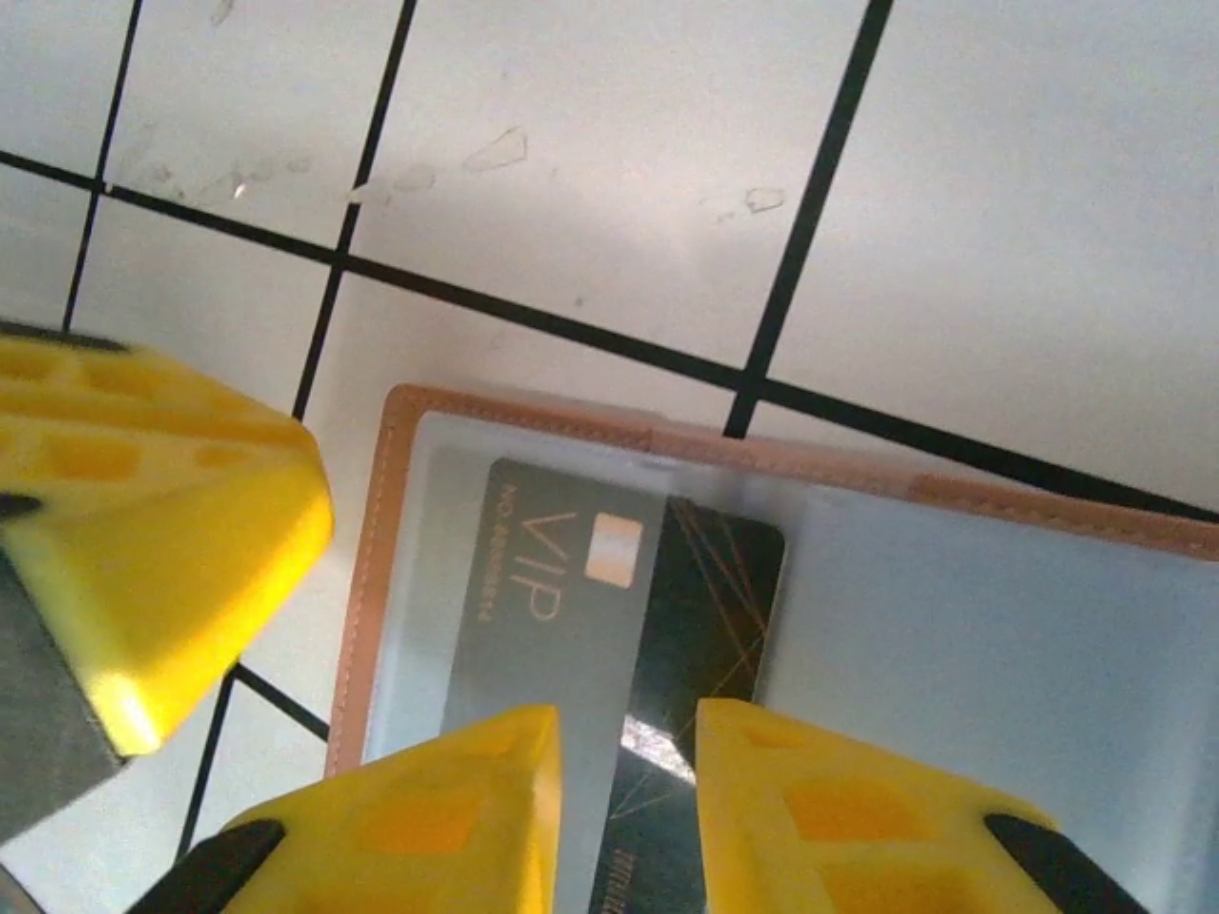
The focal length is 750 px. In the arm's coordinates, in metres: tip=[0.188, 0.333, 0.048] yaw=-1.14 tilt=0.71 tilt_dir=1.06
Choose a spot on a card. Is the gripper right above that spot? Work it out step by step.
Card: pixel (572, 581)
Where the gripper would land: (704, 697)
Gap right in the picture ≈ -0.023 m
Gap up in the picture ≈ 0.018 m
Picture right, in the arm's axes = (cos(yaw), sin(yaw)) = (cos(-1.14), sin(-1.14)) = (0.418, -0.909)
Picture up, in the arm's axes = (-sin(yaw), cos(yaw)) = (0.909, 0.418)
Move = gap right * picture right + gap up * picture up = -0.023 * (0.418, -0.909) + 0.018 * (0.909, 0.418) = (0.007, 0.028) m
New position = tip + move = (0.188, 0.333) + (0.007, 0.028) = (0.195, 0.361) m
Length of the move = sqrt(0.007^2 + 0.028^2) = 0.029 m
Lined up (within 0.02 m)? 0.029 >= 0.02, so no
